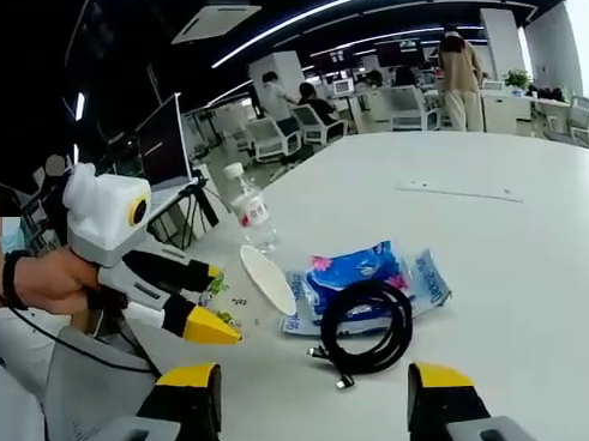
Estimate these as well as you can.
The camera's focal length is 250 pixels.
Q1. Quick check: the bottle wider than 2.4 centimeters?
A. Yes
B. No
A1. A

Q2. Tell me the distance between the camera and the bottle.
A. 42 centimeters
B. 60 centimeters
A2. A

